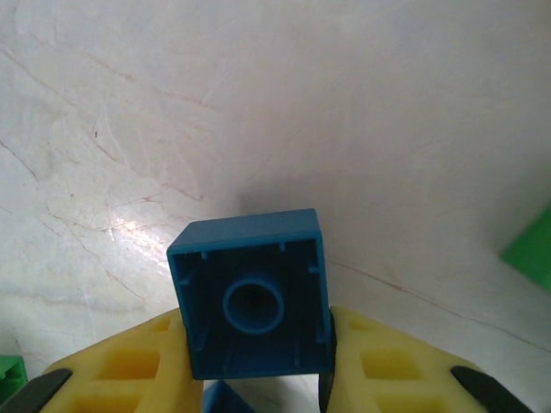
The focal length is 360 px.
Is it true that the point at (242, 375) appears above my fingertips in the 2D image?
No.
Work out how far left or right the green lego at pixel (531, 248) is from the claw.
I'd say 0.066 metres right.
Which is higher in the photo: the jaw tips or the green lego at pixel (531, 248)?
The green lego at pixel (531, 248) is higher in the photo.
